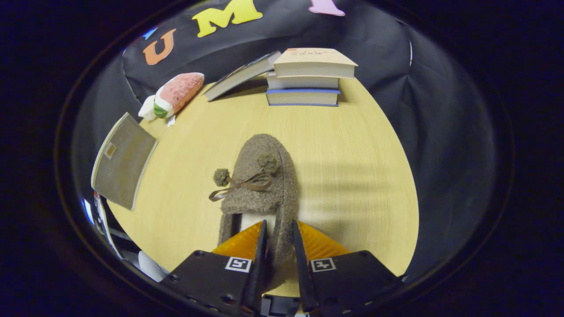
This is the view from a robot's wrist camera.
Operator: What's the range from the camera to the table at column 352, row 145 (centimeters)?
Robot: 22.1 centimeters
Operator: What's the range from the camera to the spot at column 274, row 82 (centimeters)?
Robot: 27.7 centimeters
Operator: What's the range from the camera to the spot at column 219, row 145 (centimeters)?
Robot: 26.3 centimeters
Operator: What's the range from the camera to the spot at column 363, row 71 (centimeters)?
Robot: 49.2 centimeters
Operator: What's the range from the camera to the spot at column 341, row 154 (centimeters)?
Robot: 21.4 centimeters
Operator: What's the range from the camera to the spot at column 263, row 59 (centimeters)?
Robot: 25.1 centimeters
